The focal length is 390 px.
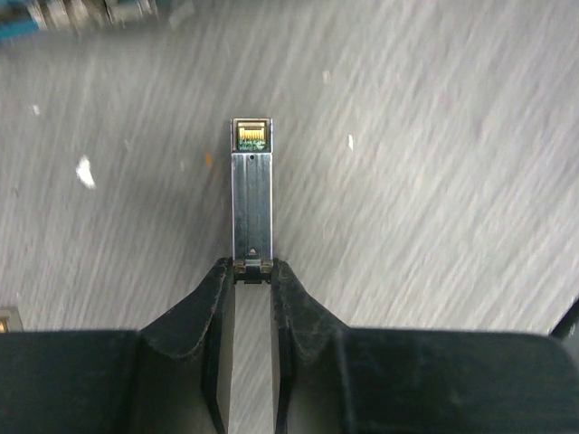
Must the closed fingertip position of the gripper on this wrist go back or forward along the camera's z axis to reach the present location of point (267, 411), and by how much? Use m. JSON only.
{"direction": "forward", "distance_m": 0.024}

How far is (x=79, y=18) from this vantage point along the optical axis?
97 mm

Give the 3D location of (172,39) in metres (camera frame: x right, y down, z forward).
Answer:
(-0.039, -0.058, 0.125)

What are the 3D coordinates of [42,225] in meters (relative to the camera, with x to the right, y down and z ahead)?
(-0.095, 0.003, 0.143)

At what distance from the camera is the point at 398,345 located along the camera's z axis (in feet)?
0.111

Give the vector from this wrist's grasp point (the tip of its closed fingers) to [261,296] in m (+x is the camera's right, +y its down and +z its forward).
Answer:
(0.004, 0.013, 0.007)

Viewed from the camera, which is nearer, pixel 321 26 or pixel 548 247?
pixel 321 26

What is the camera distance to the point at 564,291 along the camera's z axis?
0.520 feet

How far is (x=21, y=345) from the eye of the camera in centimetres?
3.1

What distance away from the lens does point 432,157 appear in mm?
141

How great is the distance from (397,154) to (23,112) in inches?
5.22

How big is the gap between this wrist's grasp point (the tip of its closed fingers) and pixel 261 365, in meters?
0.048

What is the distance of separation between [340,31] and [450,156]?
57 millimetres

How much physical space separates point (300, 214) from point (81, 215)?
8.3cm

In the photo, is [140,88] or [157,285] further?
[157,285]

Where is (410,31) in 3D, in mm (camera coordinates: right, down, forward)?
(38, -59, 128)

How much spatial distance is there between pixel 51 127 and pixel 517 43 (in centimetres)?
15.9

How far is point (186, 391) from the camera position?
0.169 ft

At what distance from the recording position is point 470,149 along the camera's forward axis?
0.140 m

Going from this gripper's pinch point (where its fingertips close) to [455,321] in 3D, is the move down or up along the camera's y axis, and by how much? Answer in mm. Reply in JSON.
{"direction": "down", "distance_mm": 23}

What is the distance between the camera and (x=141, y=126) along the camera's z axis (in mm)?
133

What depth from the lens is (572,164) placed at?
14.3 cm

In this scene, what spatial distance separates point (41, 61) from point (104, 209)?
0.179ft

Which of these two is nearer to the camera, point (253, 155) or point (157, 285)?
point (253, 155)
